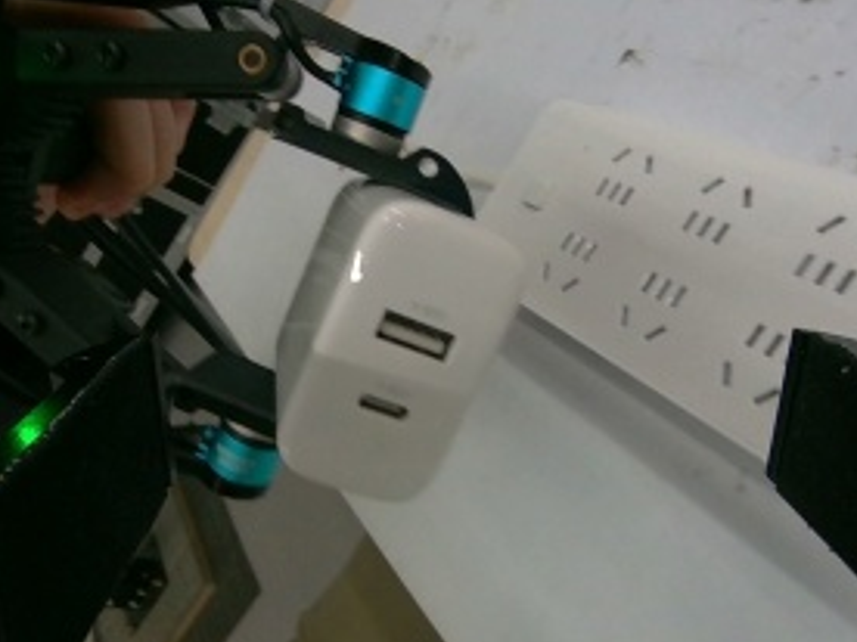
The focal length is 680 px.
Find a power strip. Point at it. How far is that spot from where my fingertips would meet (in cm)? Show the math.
Where the fingertips would meet: at (449, 358), depth: about 11.2 cm
Power strip: at (799, 258), depth: about 20.2 cm
Forward = object depth - fingertip depth = 20.2 - 11.2 = 9.0 cm
Right of the fingertips: about 11.2 cm
Down from the fingertips: about -2.4 cm
Distance = sqrt(forward^2 + right^2 + down^2) = sqrt(9.0^2 + 11.2^2 + (-2.4)^2) = 14.6 cm
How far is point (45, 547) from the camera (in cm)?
6.8
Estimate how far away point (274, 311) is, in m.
0.453
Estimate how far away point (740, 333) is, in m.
0.206
